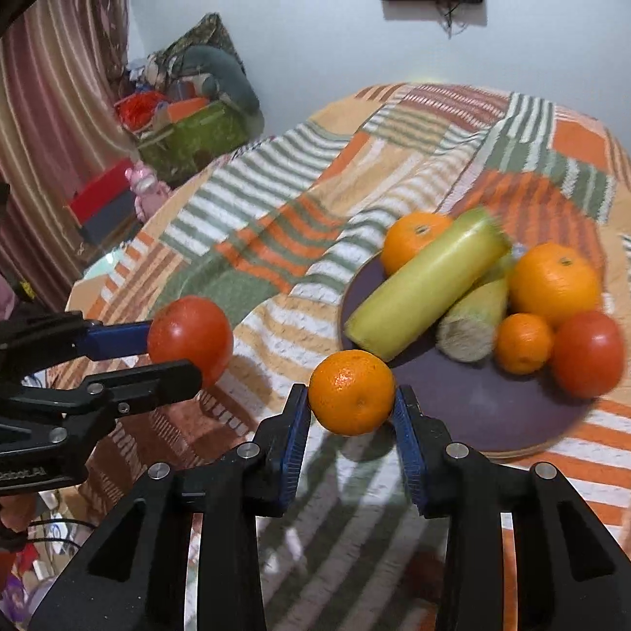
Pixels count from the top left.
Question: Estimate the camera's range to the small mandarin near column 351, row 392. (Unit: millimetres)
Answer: Roughly 103 millimetres.

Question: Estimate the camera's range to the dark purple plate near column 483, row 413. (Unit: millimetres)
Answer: Roughly 154 millimetres.

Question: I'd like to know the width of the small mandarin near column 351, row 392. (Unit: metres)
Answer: 0.033 metres wide.

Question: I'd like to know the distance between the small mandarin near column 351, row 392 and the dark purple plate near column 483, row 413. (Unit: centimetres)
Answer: About 9.5 centimetres, straight-line.

